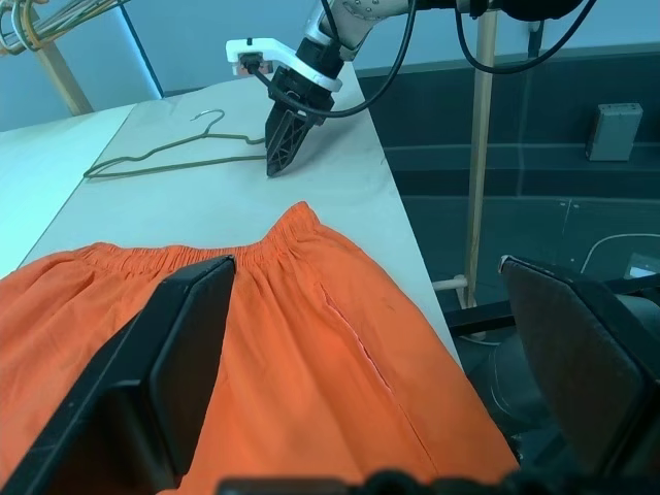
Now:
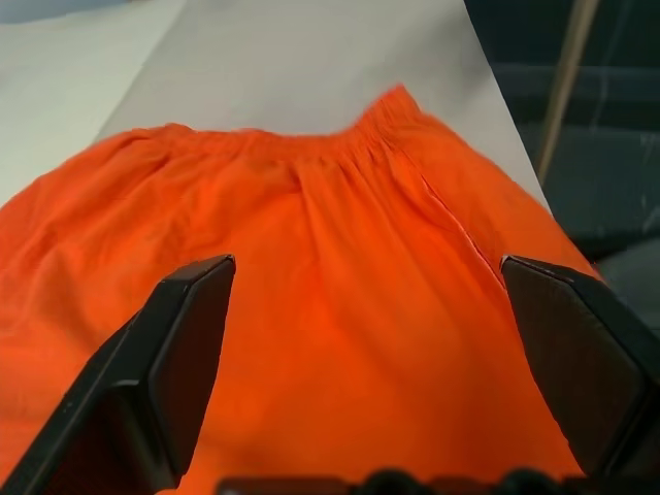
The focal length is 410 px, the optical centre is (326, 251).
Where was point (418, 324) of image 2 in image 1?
[314, 436]
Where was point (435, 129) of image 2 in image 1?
[333, 241]
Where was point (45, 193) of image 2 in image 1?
out of view
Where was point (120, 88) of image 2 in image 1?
[54, 203]
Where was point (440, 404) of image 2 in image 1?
out of view
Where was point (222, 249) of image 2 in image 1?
hidden
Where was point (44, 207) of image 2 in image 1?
out of view
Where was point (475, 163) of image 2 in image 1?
[366, 272]
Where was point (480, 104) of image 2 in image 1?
[381, 208]
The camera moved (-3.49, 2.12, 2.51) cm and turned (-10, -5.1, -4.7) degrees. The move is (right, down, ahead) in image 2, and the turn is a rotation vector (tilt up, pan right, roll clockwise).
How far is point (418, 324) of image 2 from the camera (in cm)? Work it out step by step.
In image 1: (314, 436)
Lens distortion: small
With the camera's turn undone = (314, 436) rotated by (10, 5.1, 4.7) degrees = (339, 355)
Parallax in x = 339 - 418 = -79 px
Pixels from centre = 339 - 326 = 13 px
Depth = (focal length * move right - pixels from centre * move ahead) / parallax = (410 * (-3.49) - 13 * 2.51) / (-79) = (-1430.9 - 32.63) / (-79) = -1463.53 / (-79) = 18.5 cm
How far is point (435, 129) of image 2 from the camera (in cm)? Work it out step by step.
In image 1: (333, 241)
Lens distortion: small
With the camera's turn undone = (333, 241) rotated by (10, 5.1, 4.7) degrees = (374, 170)
Parallax in x = 374 - 435 = -61 px
Pixels from centre = 374 - 326 = 48 px
Depth = (focal length * move right - pixels from centre * move ahead) / parallax = (410 * (-3.49) - 48 * 2.51) / (-61) = (-1430.9 - 120.48) / (-61) = -1551.38 / (-61) = 25.4 cm
